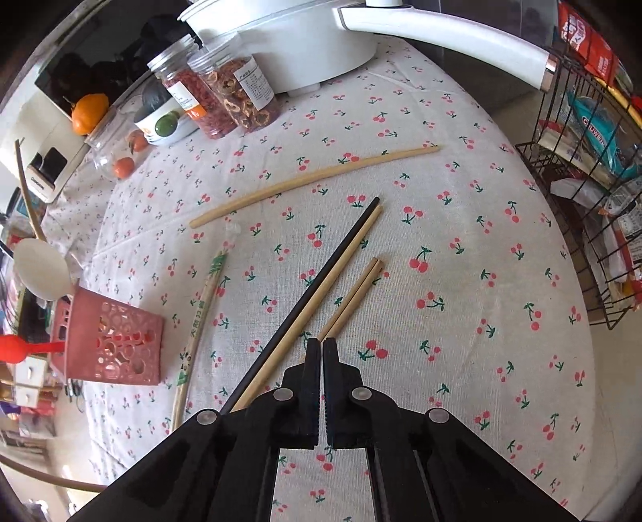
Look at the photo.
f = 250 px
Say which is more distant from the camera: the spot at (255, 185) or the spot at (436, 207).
the spot at (255, 185)
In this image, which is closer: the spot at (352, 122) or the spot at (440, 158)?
the spot at (440, 158)
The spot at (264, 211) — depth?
19.8 cm
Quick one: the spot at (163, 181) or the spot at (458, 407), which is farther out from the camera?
the spot at (163, 181)
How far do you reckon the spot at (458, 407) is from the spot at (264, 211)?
20.2 cm
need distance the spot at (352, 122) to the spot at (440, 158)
9.3 cm
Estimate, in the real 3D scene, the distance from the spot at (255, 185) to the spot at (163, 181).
17.1 cm
